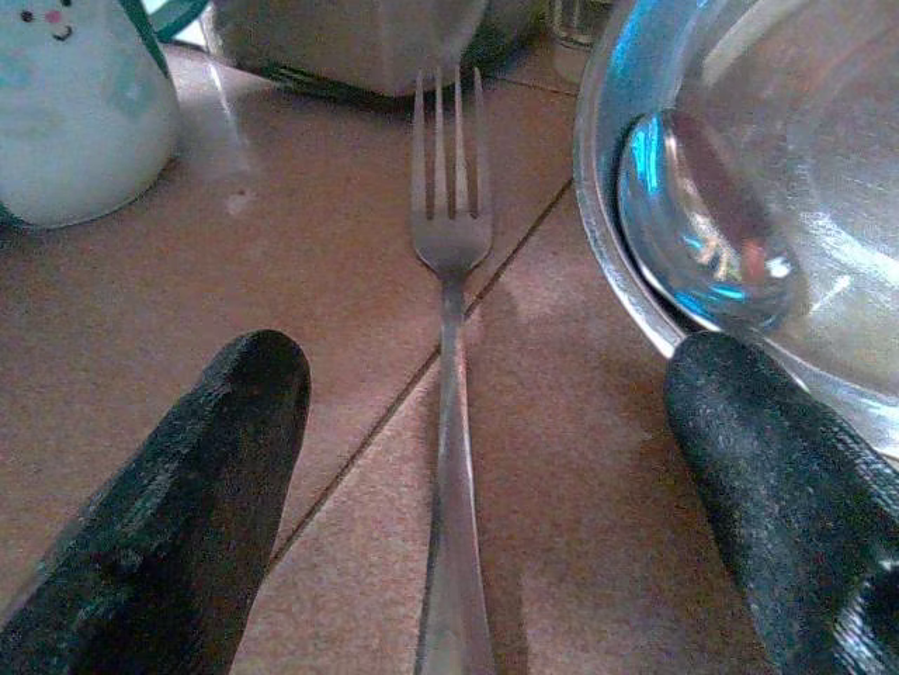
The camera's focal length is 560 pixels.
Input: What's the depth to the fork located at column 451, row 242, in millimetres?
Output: 156 mm
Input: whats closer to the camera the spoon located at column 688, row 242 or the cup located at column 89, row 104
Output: The spoon
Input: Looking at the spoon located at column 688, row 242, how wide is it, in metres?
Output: 0.029 m
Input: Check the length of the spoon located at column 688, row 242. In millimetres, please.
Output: 54 mm
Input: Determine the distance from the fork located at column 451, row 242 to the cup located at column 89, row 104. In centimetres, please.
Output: 10.2 cm
